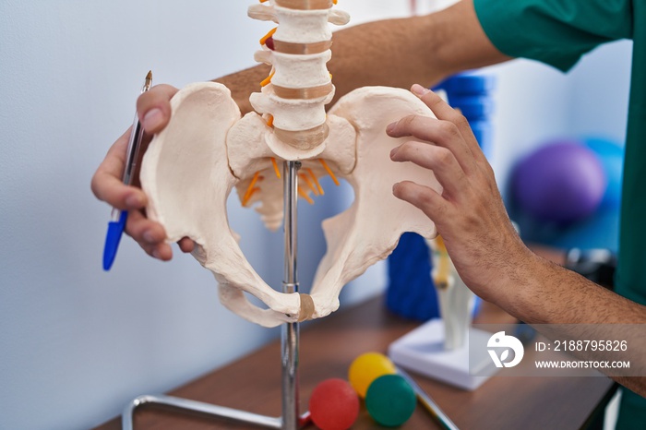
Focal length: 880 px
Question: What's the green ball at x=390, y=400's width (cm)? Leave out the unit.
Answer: 5.1

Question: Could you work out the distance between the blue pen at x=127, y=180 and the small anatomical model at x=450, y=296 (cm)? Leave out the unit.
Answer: 46.5

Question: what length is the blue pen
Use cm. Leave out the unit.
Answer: 15.7

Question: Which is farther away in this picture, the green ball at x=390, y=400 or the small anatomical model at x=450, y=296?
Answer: small anatomical model

